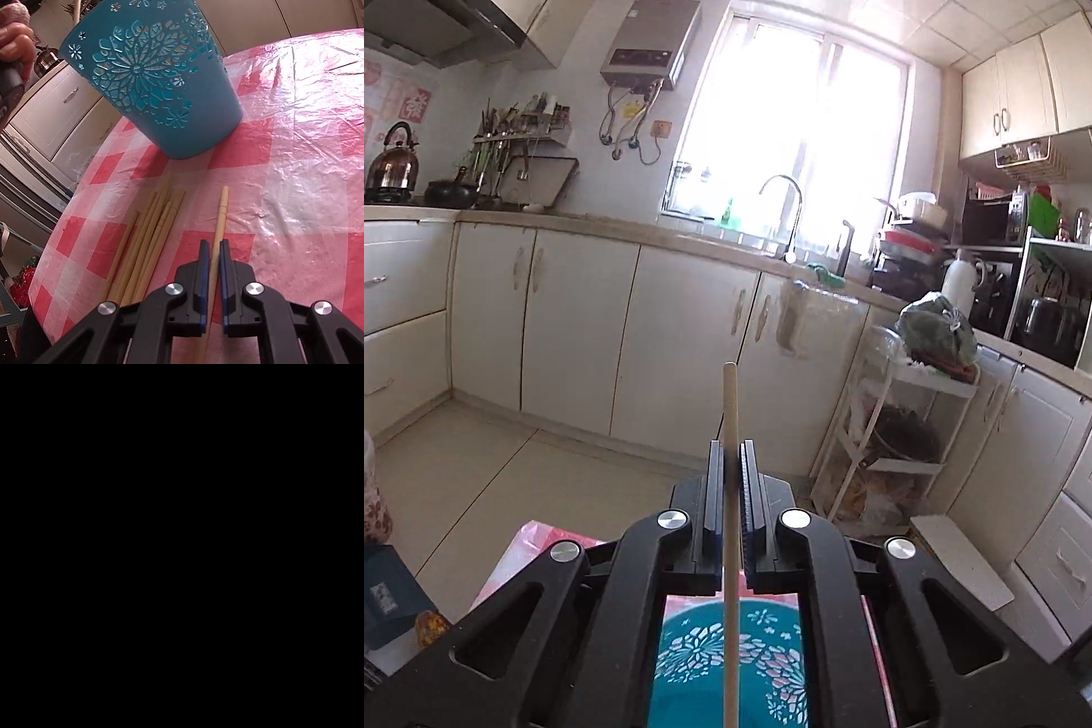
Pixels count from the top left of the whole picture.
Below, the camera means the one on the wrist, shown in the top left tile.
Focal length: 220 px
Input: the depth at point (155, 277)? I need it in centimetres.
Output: 14.4
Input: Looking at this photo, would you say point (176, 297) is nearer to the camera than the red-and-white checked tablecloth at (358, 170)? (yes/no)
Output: yes
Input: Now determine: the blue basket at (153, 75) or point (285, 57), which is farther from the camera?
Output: point (285, 57)
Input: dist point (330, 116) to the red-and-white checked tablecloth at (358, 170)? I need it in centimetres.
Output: 6.1
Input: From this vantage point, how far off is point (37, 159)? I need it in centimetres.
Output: 95.0
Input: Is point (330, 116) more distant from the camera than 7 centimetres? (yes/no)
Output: yes
